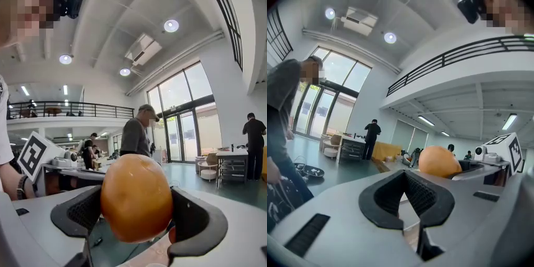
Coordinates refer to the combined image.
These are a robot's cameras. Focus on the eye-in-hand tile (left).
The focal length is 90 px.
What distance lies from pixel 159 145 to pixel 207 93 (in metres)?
3.179

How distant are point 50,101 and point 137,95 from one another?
4.805 meters

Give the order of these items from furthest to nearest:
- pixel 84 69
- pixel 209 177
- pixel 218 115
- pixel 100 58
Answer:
pixel 84 69, pixel 100 58, pixel 218 115, pixel 209 177

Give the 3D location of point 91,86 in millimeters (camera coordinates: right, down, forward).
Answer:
(-2461, -2810, 4969)

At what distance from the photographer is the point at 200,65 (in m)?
2.920

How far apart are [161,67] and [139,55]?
1.255 metres

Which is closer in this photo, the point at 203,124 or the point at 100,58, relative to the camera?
the point at 203,124

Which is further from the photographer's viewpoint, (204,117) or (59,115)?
(59,115)

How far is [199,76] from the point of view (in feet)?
9.904

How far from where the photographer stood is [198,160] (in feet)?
8.019

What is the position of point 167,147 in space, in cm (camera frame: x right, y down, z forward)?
(163.6, 66.0, 434.7)

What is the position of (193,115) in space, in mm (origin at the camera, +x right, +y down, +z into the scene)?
(2396, -770, 3402)

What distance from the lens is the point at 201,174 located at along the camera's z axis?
6.829 feet

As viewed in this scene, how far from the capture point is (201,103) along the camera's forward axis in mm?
3081

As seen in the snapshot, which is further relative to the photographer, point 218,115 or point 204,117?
point 204,117

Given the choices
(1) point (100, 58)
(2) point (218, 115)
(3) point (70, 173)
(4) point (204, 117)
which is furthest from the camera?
(1) point (100, 58)

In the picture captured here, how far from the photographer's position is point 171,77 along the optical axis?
13.335ft

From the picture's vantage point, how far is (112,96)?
5.503 m

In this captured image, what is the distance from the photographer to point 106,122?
4791mm

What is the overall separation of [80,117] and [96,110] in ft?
3.519

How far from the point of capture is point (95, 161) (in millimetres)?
2810

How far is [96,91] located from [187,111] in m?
4.878

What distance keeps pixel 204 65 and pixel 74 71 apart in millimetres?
6323
